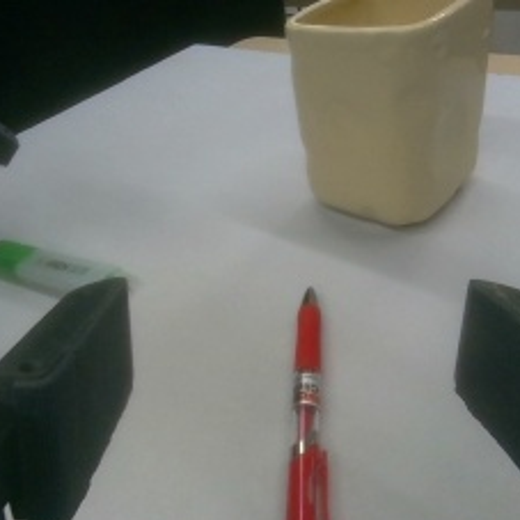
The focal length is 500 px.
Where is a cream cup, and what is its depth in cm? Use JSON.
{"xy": [395, 104], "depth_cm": 23.5}
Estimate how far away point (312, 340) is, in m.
0.227
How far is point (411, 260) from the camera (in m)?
0.269
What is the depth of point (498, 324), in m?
0.086
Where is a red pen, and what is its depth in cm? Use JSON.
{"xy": [308, 422], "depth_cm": 19.7}
